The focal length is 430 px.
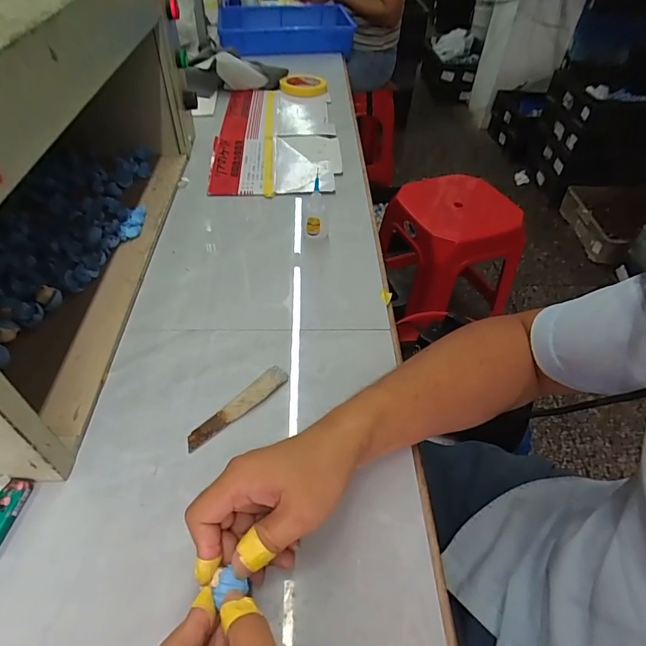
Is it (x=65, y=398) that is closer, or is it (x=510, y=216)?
(x=65, y=398)

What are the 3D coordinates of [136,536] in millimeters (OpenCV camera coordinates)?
(-150, 172, 340)

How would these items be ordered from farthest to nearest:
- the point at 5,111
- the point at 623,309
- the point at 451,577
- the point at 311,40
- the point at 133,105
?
1. the point at 311,40
2. the point at 133,105
3. the point at 451,577
4. the point at 623,309
5. the point at 5,111

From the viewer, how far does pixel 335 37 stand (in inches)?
43.40

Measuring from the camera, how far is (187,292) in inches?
20.81

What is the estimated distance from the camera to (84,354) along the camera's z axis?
1.459 ft

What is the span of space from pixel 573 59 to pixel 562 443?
6.814ft

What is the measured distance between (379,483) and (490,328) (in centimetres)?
18.5

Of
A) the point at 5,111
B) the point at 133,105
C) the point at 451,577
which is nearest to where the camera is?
the point at 5,111

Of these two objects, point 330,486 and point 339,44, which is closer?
point 330,486

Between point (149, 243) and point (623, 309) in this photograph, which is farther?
point (149, 243)

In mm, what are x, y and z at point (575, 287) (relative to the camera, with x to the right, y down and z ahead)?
(920, -131, 1589)

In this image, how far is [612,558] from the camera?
35.4cm

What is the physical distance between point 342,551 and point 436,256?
2.846ft

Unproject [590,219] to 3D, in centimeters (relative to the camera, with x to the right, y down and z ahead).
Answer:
(108.1, -41.9, 176.3)

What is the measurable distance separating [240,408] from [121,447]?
0.11 meters

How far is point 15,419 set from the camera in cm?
30.1

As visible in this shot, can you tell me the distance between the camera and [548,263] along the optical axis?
165.8 centimetres

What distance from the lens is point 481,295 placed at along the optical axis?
1575mm

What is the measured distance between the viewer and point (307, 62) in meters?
1.11

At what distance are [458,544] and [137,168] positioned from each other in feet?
2.28

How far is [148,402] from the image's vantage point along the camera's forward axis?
42.6cm

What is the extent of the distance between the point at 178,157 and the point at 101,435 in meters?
0.50
